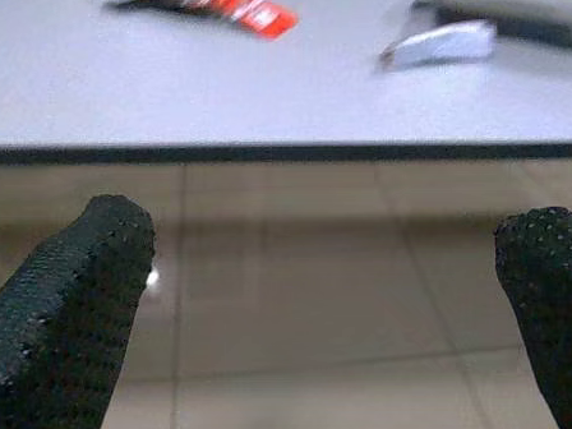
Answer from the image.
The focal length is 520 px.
farther from camera (the point at <317, 115> vs the point at <281, 416>)	point at <281, 416>
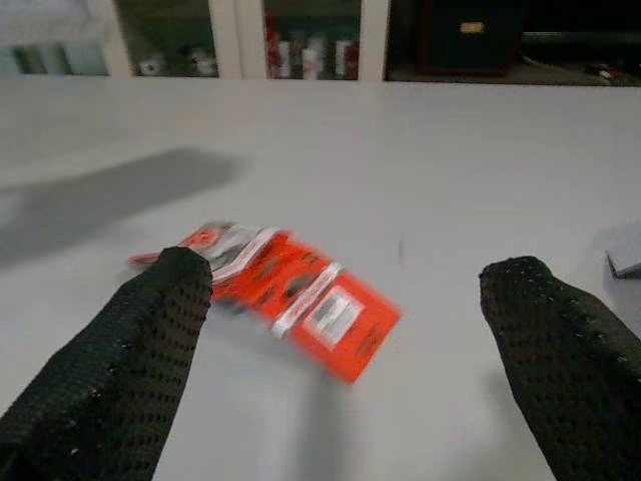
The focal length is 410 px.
farther from camera (the point at <374, 243> vs the point at <120, 346>)	point at <374, 243>
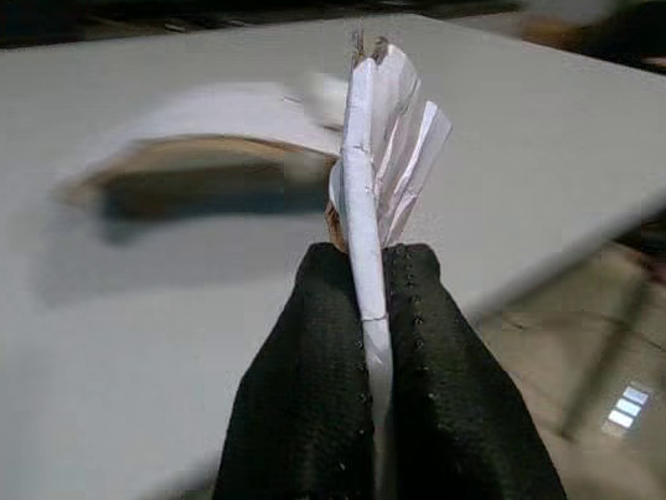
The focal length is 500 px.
farther from camera (the point at <137, 248> vs the point at <351, 158>)	point at <137, 248>
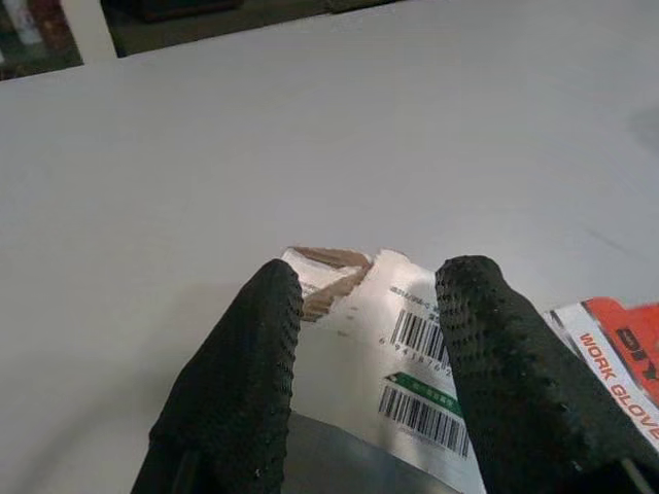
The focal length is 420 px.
farther from camera (the point at <415, 463> vs the point at <258, 435>)	point at <415, 463>
